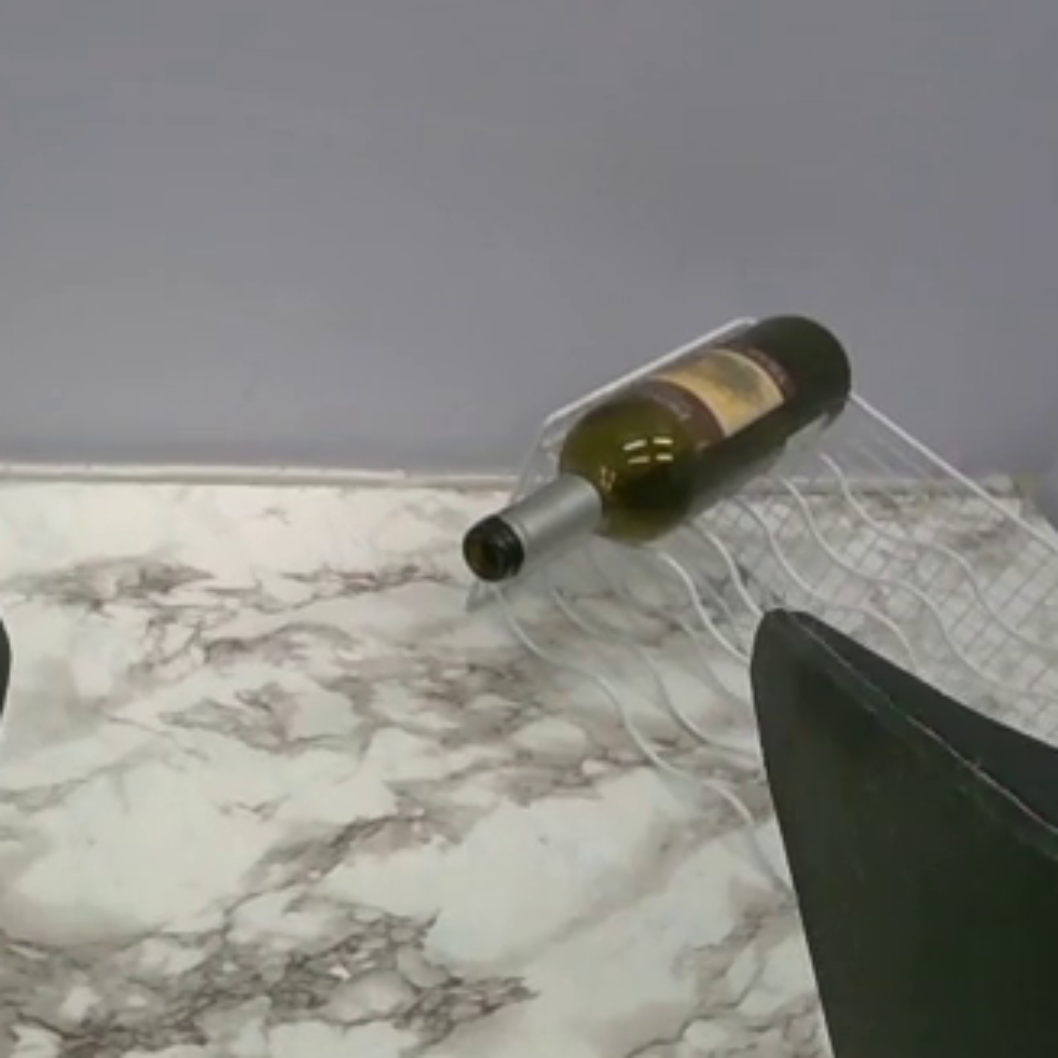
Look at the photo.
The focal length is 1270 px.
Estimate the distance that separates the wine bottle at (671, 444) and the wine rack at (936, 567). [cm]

38.3 cm

